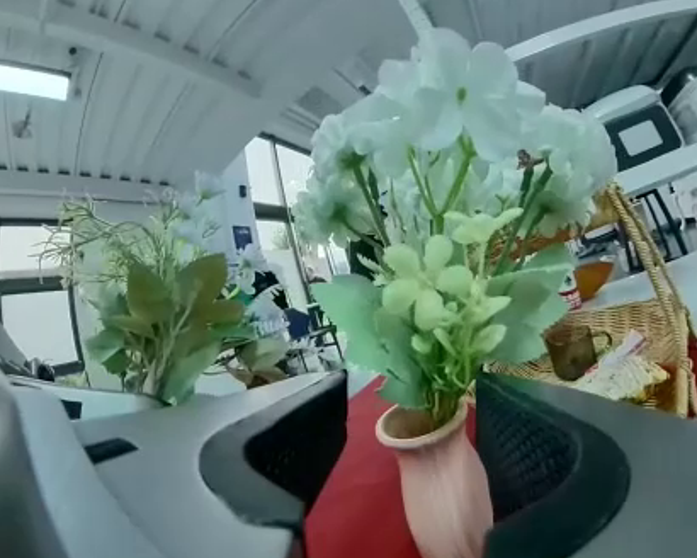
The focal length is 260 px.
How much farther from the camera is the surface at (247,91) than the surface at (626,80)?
Around 1.30m deeper.
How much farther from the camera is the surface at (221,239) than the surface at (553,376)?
Around 3.26m deeper.
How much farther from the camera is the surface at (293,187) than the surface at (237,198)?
Around 1.38m deeper.
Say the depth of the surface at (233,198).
Close to 3.80m.
